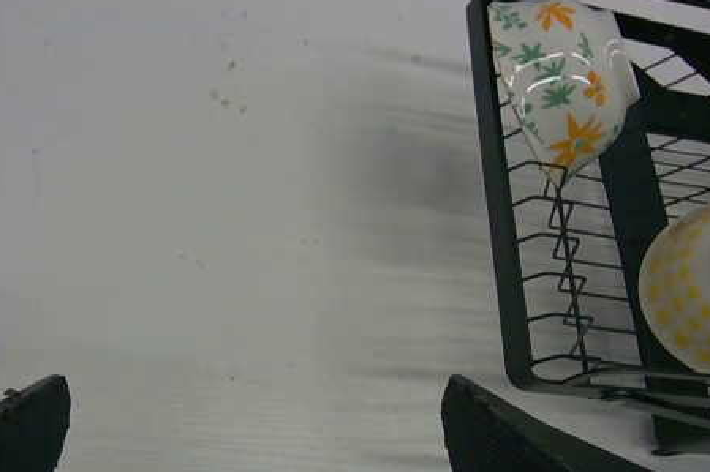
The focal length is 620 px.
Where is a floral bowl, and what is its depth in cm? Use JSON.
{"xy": [565, 70], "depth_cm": 32.6}
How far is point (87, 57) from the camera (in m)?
0.452
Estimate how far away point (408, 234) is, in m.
0.464
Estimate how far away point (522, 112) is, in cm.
33.5
